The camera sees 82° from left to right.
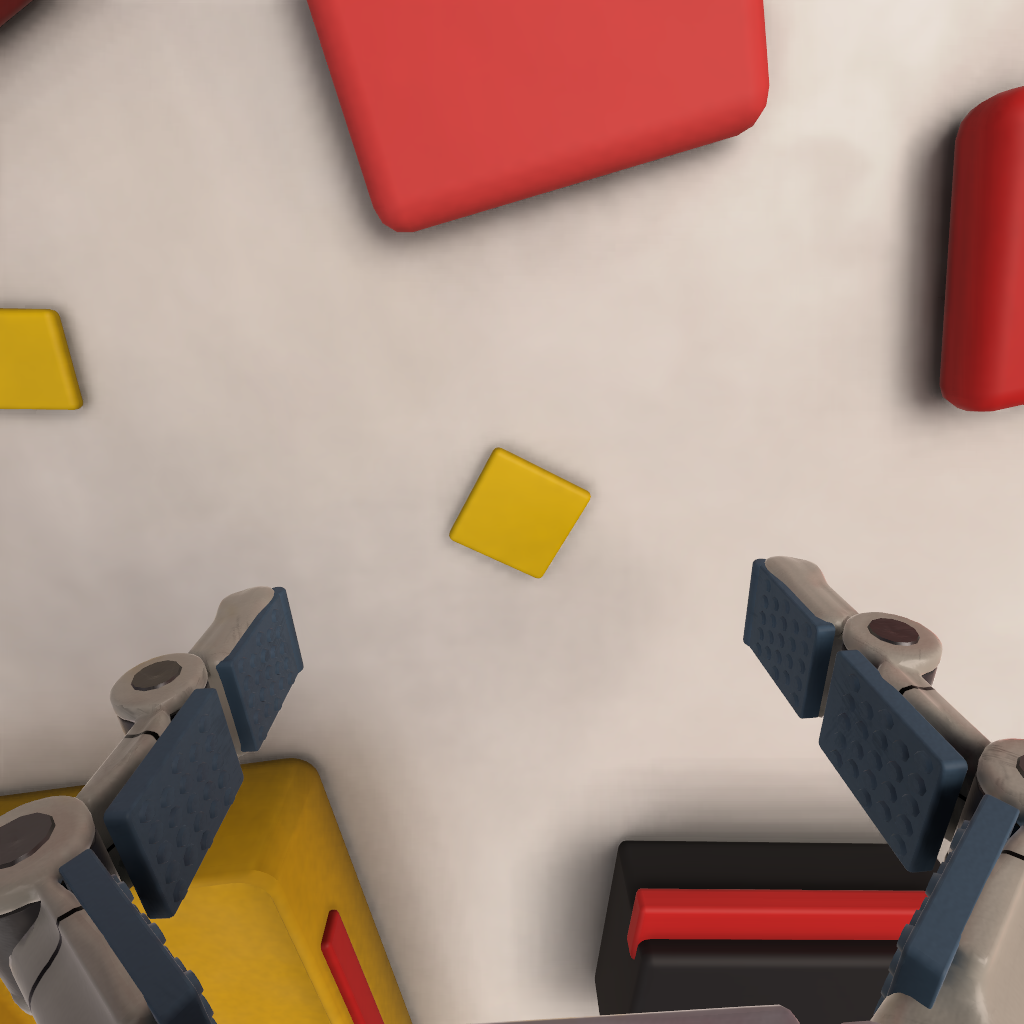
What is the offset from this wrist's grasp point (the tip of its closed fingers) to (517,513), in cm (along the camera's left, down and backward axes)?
(0.0, -2.3, -4.9)

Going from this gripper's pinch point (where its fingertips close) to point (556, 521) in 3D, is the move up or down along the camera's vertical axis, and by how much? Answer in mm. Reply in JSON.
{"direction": "up", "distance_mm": 21}

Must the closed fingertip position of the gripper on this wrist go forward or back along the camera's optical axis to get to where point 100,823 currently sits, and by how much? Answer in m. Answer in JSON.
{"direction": "back", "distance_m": 0.054}

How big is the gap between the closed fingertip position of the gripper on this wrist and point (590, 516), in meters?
0.065

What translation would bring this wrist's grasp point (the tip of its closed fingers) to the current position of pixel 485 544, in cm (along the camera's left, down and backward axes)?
(1.1, -1.3, -5.3)

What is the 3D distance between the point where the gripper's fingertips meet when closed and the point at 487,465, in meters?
0.058

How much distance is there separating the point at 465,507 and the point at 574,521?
3.5cm

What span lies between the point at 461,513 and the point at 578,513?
0.123ft

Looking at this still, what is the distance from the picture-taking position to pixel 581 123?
13.6 centimetres

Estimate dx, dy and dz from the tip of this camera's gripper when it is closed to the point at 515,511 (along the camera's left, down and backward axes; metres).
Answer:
(0.001, -0.024, -0.049)

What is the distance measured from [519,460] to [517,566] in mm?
37

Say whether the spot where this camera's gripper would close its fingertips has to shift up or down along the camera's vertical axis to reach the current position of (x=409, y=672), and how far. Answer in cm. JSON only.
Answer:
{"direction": "down", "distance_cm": 3.6}

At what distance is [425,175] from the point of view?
0.140 metres

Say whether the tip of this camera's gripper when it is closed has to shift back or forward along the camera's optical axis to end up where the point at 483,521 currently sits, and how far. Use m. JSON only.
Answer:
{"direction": "forward", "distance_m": 0.050}

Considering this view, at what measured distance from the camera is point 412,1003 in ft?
0.983

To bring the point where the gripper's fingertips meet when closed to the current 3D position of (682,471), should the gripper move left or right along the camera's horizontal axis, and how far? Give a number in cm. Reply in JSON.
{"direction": "right", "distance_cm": 5.3}

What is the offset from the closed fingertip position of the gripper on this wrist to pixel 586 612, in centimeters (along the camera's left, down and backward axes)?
(-2.4, 1.2, -7.1)

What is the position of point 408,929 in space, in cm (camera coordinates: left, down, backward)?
(4.9, 19.7, -27.6)

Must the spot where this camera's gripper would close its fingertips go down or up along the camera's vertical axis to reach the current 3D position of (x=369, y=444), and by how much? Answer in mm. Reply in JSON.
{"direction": "up", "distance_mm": 45}

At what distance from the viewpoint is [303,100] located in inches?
5.76
